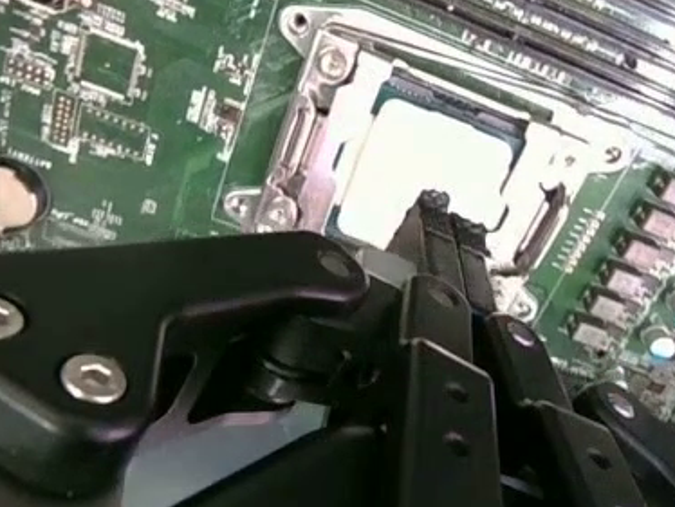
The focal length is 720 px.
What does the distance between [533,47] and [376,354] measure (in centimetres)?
11.5

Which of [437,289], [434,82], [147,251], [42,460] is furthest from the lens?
[434,82]

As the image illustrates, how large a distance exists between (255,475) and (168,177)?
0.507ft

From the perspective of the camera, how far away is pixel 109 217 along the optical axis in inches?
8.86

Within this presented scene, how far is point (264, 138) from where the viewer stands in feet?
0.683

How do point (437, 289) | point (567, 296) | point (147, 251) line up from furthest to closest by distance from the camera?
1. point (567, 296)
2. point (437, 289)
3. point (147, 251)

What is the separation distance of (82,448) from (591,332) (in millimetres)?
184

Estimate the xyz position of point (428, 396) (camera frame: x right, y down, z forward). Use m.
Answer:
(0.011, 0.017, 0.086)

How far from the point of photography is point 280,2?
191 millimetres

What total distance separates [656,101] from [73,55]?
159mm

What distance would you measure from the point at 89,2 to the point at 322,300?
0.133m

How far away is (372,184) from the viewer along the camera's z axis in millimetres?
203

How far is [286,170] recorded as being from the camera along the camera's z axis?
20.6 centimetres

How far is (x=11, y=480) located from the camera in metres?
0.071

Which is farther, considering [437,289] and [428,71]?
[428,71]

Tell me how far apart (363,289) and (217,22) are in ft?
0.364

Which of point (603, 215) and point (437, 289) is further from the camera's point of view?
point (603, 215)

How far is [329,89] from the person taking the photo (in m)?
0.196

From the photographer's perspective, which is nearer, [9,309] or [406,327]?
[9,309]

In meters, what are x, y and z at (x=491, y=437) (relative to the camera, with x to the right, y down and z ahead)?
(0.019, 0.022, 0.084)

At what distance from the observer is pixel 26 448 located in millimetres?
69

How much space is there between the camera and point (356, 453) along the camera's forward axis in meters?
0.083

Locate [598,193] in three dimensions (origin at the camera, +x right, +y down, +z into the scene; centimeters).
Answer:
(7.6, -1.7, 20.6)
